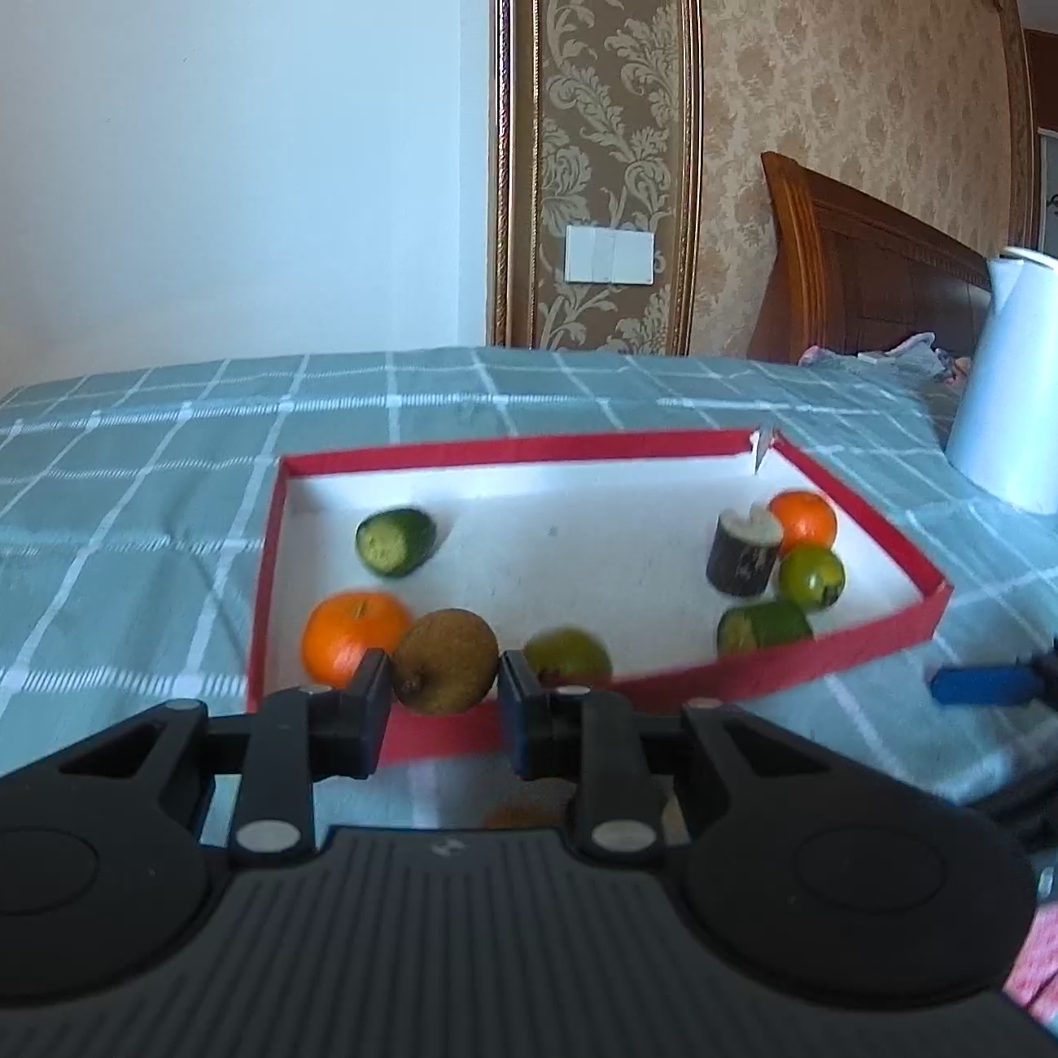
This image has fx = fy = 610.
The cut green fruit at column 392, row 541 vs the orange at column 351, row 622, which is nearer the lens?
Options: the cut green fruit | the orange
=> the orange
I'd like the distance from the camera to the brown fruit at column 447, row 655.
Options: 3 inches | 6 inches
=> 6 inches
